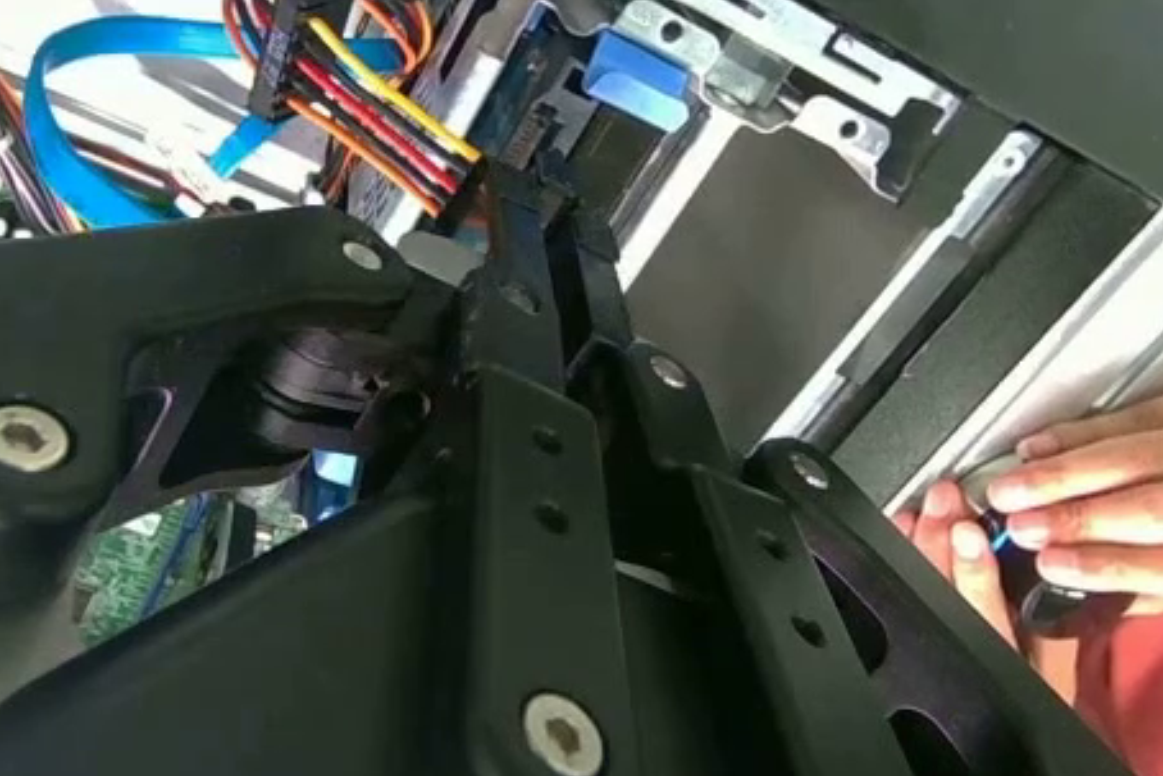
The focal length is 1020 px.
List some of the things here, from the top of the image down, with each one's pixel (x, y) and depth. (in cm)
- blue flat cable: [83, 185]; 14.8 cm
- green circuit board: [137, 569]; 40.3 cm

